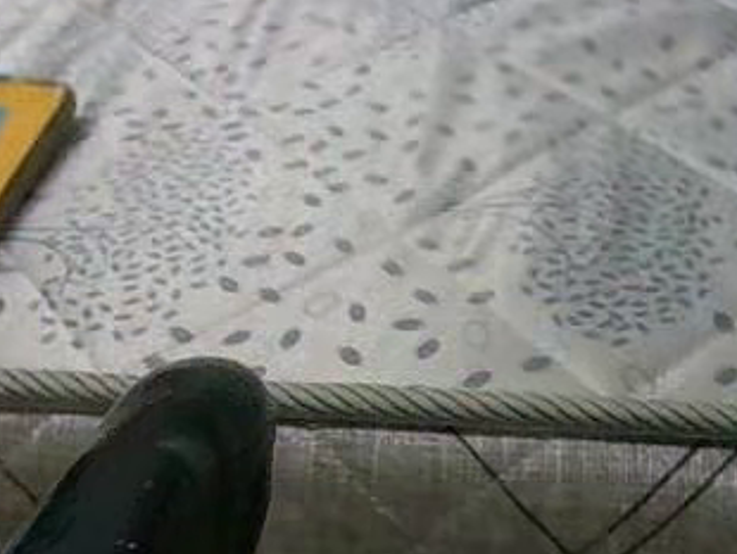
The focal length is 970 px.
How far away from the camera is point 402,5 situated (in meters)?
0.439

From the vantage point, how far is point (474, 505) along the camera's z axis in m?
0.260

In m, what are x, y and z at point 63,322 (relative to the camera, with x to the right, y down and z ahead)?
(-0.093, 0.015, 0.307)

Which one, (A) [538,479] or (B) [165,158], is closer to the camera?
(A) [538,479]

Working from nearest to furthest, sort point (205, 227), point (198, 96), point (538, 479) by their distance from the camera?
point (538, 479) → point (205, 227) → point (198, 96)

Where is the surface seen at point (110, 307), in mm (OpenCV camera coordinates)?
(-79, 10, 309)

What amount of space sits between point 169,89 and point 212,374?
325mm

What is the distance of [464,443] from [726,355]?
0.080 metres

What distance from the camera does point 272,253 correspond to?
1.055 ft

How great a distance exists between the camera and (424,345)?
0.928ft

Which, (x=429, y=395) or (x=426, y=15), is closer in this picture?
(x=429, y=395)

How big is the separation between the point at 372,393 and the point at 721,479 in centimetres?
9.8

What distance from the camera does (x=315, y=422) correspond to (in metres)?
0.272

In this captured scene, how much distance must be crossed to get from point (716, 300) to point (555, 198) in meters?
0.068

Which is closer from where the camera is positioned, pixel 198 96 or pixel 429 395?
pixel 429 395

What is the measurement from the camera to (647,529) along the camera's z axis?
0.251 metres

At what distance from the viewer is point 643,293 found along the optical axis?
0.289 metres

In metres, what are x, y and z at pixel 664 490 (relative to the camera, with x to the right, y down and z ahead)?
(0.079, 0.057, 0.249)

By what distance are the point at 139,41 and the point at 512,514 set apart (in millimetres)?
278

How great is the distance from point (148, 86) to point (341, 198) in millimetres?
114

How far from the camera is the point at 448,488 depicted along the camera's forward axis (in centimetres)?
26.0

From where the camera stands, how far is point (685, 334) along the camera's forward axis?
10.82 inches

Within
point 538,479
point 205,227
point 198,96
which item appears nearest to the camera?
point 538,479
